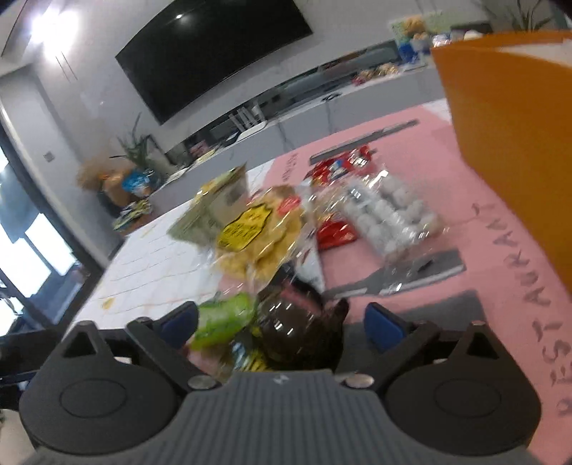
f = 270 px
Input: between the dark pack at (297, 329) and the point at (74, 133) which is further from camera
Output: point at (74, 133)
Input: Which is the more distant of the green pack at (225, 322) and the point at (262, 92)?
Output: point at (262, 92)
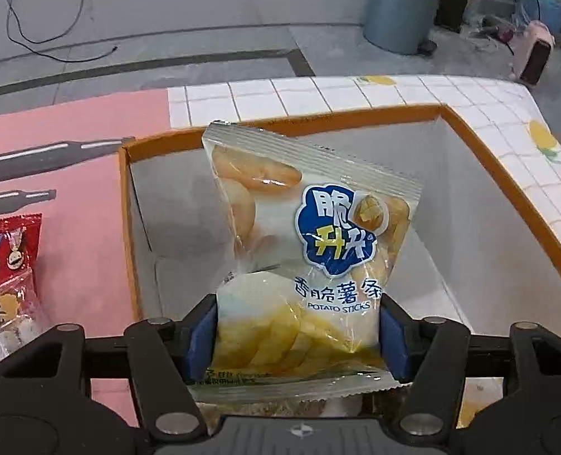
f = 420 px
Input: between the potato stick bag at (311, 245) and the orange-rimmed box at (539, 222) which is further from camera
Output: orange-rimmed box
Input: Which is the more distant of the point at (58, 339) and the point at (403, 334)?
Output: point at (403, 334)
